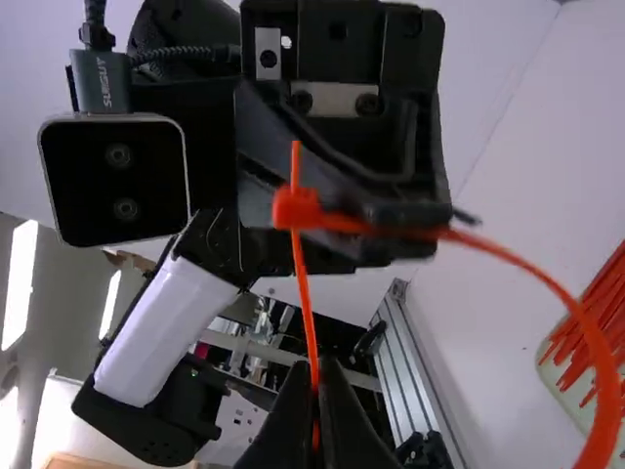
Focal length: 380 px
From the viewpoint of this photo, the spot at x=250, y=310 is 2094 millimeters away.
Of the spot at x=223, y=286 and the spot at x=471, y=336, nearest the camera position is the spot at x=223, y=286.
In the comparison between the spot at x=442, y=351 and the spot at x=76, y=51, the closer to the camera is the spot at x=76, y=51.
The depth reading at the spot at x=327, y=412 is 66 millimeters.
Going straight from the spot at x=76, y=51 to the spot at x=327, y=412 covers 127 millimeters.
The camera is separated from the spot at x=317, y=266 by 161 millimeters.
